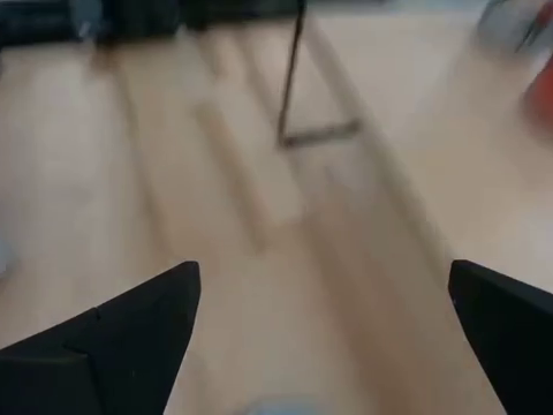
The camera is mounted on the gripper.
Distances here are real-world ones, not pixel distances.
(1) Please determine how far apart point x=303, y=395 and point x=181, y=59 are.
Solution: Looks like 39.3 centimeters.
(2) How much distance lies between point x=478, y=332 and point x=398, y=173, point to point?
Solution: Close to 13.0 centimeters.
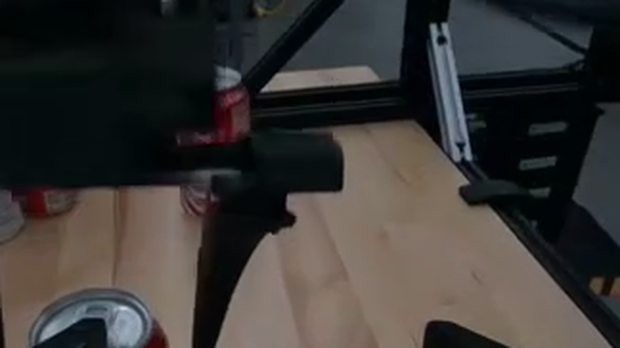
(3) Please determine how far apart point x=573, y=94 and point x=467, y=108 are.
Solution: Looks like 12.6 centimeters.
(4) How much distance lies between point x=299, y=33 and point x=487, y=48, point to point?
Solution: Close to 293.3 centimeters.
